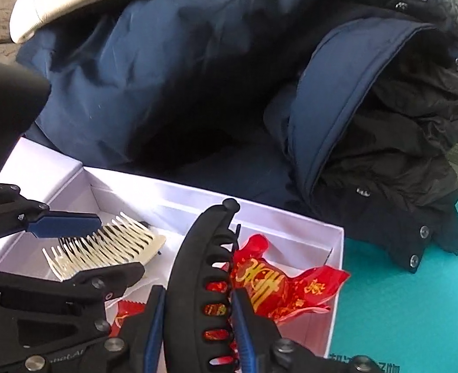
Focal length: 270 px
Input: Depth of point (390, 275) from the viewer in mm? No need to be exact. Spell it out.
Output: one hundred ninety millimetres
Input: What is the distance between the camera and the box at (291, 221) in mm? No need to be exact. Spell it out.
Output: one hundred sixty-seven millimetres
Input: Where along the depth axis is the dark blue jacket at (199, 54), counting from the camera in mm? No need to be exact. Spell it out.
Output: one hundred forty-three millimetres
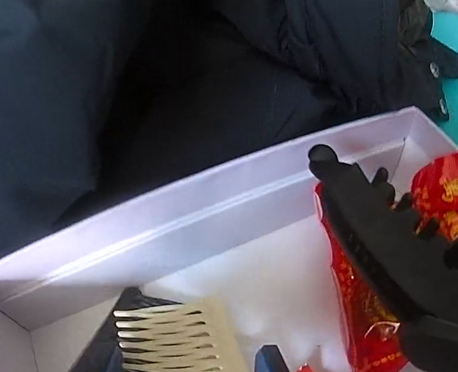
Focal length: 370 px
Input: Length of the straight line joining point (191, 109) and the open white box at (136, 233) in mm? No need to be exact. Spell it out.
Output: sixty-four millimetres
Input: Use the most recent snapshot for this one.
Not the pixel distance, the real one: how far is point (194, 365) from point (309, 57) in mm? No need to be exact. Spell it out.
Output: one hundred forty-seven millimetres
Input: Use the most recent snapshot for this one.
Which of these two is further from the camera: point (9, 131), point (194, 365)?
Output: point (194, 365)
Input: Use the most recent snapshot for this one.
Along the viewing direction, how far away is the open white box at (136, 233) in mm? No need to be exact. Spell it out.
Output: one hundred fifty-three millimetres
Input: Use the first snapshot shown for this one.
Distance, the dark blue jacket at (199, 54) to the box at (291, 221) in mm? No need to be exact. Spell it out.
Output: one hundred sixteen millimetres
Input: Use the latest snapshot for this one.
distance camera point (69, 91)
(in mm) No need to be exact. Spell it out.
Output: ninety-nine millimetres
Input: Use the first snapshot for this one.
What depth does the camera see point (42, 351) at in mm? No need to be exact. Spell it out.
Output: sixty-four millimetres
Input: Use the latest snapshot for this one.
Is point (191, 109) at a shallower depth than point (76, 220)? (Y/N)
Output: N
